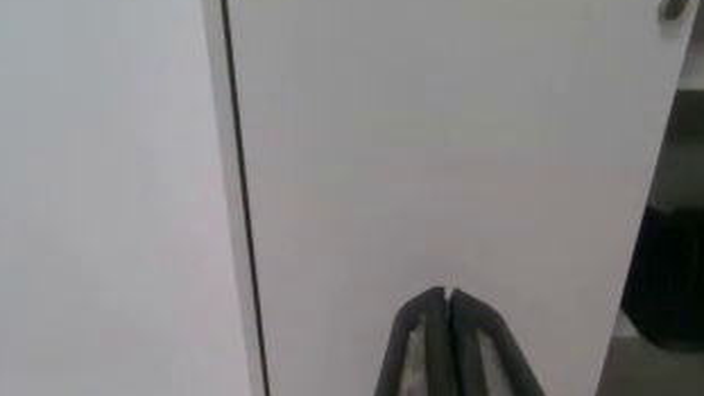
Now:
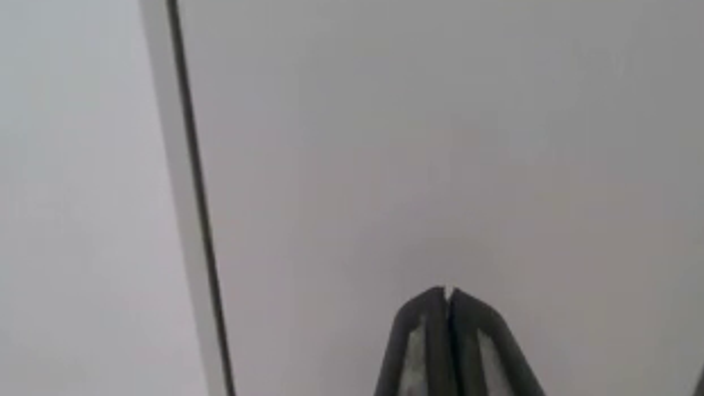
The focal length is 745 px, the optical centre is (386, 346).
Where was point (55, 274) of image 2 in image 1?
[112, 274]
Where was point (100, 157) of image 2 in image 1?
[154, 180]
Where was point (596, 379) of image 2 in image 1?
[535, 350]
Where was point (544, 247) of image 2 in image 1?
[493, 256]
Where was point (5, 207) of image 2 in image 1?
[76, 219]
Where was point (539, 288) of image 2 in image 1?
[491, 284]
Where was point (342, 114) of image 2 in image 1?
[358, 171]
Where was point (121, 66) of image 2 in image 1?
[174, 110]
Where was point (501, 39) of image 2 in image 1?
[460, 124]
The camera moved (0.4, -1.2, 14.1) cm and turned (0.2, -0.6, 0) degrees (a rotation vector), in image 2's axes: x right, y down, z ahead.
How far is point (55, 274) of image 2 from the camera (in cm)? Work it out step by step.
Same point in image 1: (112, 274)
Lens distortion: small
Corrected for the turn = (112, 274) rotated by (-0.2, 0.6, 0) degrees = (121, 277)
Disparity in x = 121 − 55 = 66 px
Pixels from centre = 121 − 386 = -265 px
Depth = (focal length × move right − pixels from centre × move ahead) / disparity = (745 × 0.4 − (-265) × 14.1) / 66 = (298 − (-3736.5)) / 66 = 4034.5 / 66 = 61.1 cm
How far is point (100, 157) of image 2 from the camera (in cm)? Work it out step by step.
Same point in image 1: (154, 180)
Lens distortion: small
Corrected for the turn = (154, 180) rotated by (-0.2, 0.6, 0) degrees = (163, 183)
Disparity in x = 163 − 100 = 63 px
Pixels from centre = 163 − 386 = -223 px
Depth = (focal length × move right − pixels from centre × move ahead) / disparity = (745 × 0.4 − (-223) × 14.1) / 63 = (298 − (-3144.3)) / 63 = 3442.3 / 63 = 54.6 cm
